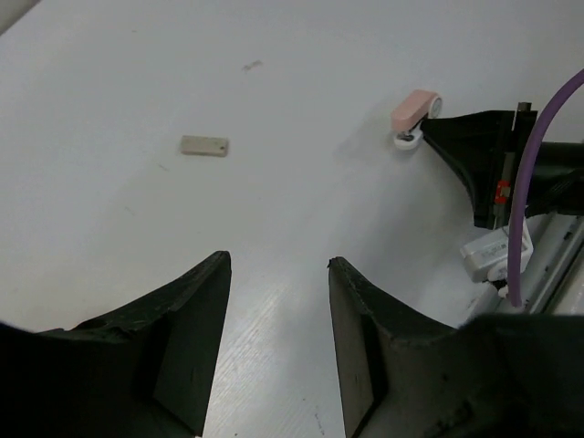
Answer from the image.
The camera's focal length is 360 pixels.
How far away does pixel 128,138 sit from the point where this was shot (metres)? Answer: 0.443 metres
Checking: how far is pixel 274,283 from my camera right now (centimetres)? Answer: 39.5 centimetres
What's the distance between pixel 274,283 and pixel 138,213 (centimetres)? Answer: 17.9 centimetres
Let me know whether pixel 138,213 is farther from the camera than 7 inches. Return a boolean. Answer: true
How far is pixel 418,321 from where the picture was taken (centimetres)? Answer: 7.9 centimetres
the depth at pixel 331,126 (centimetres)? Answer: 44.0 centimetres
